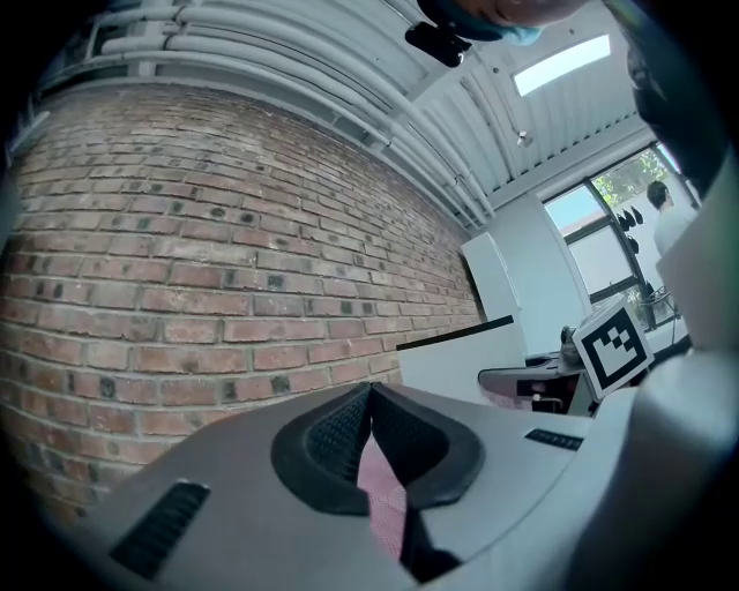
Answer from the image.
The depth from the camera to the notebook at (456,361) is 0.223 meters.
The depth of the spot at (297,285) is 0.428 meters.
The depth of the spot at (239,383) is 0.274 meters.
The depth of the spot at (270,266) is 0.396 meters.
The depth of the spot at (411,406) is 0.076 meters.
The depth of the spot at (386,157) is 1.176 meters.
